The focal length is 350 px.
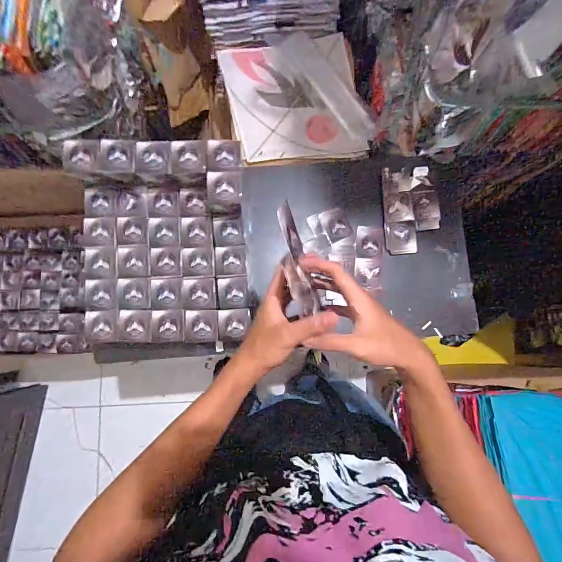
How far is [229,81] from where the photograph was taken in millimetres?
921

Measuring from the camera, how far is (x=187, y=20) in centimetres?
104.1

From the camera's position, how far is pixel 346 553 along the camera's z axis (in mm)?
238

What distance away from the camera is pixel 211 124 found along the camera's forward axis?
121.3 cm

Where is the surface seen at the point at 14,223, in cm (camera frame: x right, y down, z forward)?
(-78.1, -16.7, 103.2)

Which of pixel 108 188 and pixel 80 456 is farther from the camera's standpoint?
pixel 80 456

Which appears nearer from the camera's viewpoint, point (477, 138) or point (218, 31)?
point (477, 138)

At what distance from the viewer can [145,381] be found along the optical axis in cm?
141.6

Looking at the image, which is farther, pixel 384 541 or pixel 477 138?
pixel 477 138

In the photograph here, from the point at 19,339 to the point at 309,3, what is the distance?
124.7 cm

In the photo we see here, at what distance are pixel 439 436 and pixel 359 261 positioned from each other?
431mm

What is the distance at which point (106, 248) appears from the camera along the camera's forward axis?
26.29 inches

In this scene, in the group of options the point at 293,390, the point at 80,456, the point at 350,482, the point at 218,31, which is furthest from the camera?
the point at 80,456

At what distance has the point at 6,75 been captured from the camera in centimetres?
49.7

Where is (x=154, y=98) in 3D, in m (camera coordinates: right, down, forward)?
(-0.376, -0.541, 1.044)

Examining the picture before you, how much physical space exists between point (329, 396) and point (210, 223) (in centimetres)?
38.8

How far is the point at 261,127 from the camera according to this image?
91.1 cm

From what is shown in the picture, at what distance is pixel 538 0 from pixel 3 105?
2.513 feet

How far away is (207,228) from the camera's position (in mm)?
682

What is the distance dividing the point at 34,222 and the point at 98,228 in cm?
53.7

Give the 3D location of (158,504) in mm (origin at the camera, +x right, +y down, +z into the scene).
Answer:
(-117, 214, 338)

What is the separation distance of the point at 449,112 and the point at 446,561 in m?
0.720

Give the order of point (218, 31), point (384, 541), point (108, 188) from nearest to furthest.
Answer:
point (384, 541), point (108, 188), point (218, 31)
